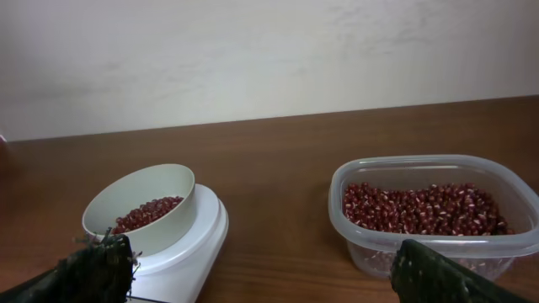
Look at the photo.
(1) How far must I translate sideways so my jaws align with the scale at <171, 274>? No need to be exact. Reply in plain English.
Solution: Maybe 10 cm to the left.
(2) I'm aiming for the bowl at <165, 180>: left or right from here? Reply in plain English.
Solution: Pretty sure it's left.
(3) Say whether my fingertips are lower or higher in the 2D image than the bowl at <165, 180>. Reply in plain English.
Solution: In the 2D image, the fingertips appear lower than the bowl at <165, 180>.
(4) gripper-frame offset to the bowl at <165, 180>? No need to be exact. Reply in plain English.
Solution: Go 13 cm to the left, 11 cm down and 23 cm forward.
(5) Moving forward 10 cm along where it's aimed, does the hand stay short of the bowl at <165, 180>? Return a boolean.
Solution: True
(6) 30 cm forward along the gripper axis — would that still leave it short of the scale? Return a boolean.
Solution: False
